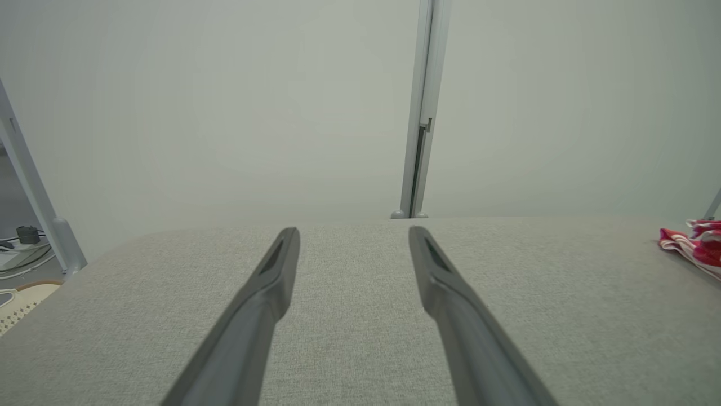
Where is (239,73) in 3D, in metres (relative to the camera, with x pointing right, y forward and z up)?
(-0.285, 0.633, 0.328)

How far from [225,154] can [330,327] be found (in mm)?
611

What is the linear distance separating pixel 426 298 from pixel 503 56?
76.9cm

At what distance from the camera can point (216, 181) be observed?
73.7 cm

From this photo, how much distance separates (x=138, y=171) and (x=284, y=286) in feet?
2.775

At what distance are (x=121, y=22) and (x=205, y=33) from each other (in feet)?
0.576

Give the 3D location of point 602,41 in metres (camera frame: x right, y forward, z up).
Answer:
(0.594, 0.654, 0.428)

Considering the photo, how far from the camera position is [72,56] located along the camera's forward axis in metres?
0.575

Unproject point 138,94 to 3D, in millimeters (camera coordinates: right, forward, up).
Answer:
(-522, 627, 281)

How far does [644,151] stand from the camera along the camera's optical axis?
0.792 metres

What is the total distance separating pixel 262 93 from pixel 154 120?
27.3 cm

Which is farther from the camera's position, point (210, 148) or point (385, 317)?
point (210, 148)

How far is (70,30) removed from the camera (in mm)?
554

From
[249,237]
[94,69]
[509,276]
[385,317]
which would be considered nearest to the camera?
[385,317]

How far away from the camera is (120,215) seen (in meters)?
0.750

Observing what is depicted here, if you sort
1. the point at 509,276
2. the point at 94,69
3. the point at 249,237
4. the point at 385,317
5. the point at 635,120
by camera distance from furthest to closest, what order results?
the point at 635,120
the point at 94,69
the point at 249,237
the point at 509,276
the point at 385,317

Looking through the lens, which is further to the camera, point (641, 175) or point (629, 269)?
point (641, 175)

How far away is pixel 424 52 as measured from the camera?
0.651 metres

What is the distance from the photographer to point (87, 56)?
1.905 ft

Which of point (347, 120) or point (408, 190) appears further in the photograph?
point (408, 190)

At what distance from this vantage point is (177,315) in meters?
0.272

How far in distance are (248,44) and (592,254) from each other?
2.495 ft

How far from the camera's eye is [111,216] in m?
0.749
